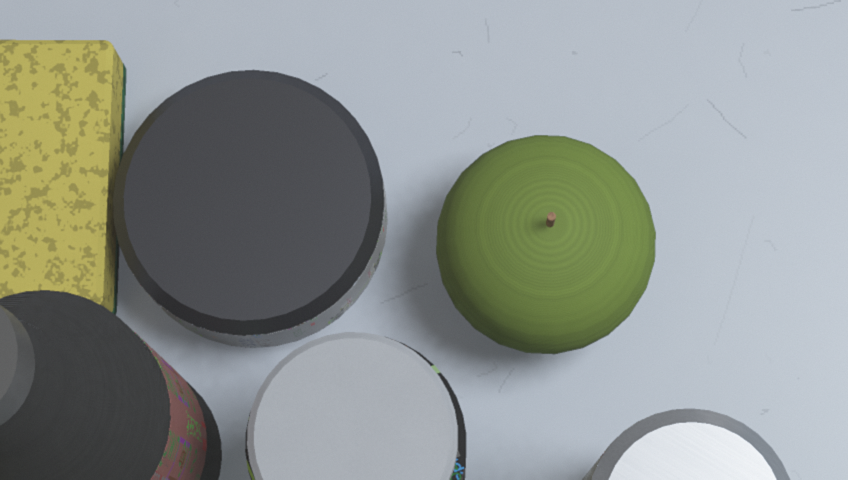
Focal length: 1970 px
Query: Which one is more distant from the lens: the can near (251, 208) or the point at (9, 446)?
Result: the can near (251, 208)
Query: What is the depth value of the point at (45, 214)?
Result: about 618mm
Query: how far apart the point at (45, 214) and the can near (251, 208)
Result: about 66mm
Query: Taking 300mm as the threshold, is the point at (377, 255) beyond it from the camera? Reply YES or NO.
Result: YES
